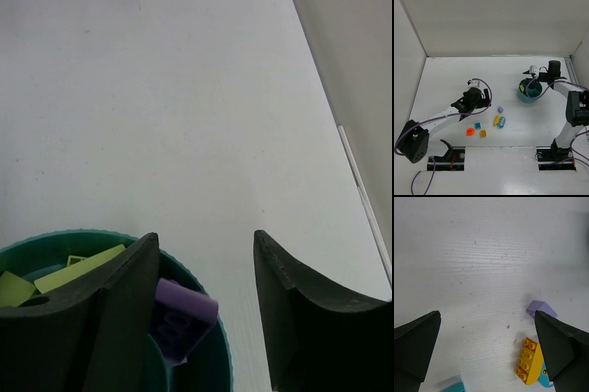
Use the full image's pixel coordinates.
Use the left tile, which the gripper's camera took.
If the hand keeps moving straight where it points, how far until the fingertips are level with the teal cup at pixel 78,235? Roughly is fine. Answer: about 15 mm
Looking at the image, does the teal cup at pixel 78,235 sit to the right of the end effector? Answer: no
